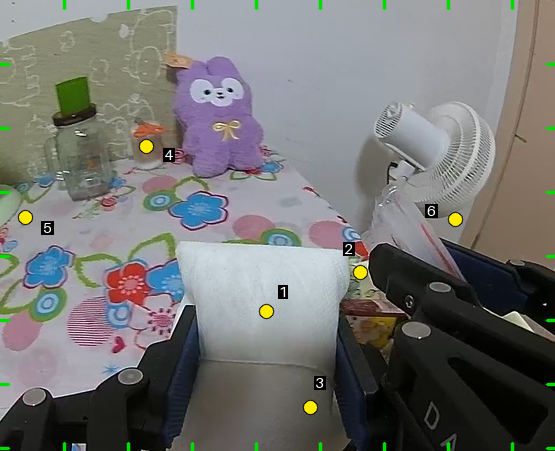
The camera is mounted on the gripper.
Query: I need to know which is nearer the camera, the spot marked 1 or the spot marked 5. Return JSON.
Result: {"answer": "spot marked 1"}
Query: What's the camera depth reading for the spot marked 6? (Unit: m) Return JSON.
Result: {"answer_m": 1.194}
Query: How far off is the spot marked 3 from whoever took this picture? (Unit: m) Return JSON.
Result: {"answer_m": 0.096}
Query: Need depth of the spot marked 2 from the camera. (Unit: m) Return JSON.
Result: {"answer_m": 0.226}
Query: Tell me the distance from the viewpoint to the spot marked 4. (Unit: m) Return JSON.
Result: {"answer_m": 0.523}
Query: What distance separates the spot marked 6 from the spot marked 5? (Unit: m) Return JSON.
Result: {"answer_m": 1.357}
